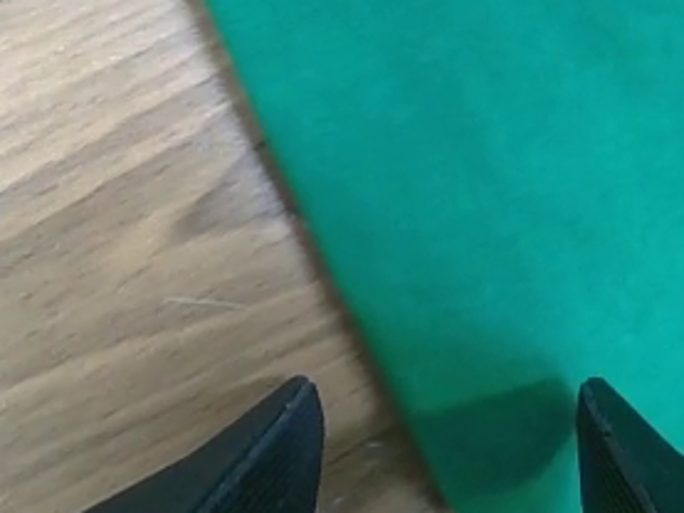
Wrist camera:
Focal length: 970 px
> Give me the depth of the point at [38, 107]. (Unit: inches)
5.3
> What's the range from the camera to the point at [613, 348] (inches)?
6.3
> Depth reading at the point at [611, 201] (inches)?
6.2
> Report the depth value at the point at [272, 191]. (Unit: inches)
5.8
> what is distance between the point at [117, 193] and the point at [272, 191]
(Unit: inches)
0.9
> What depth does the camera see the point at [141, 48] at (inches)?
5.4
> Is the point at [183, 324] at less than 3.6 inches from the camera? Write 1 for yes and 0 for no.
0
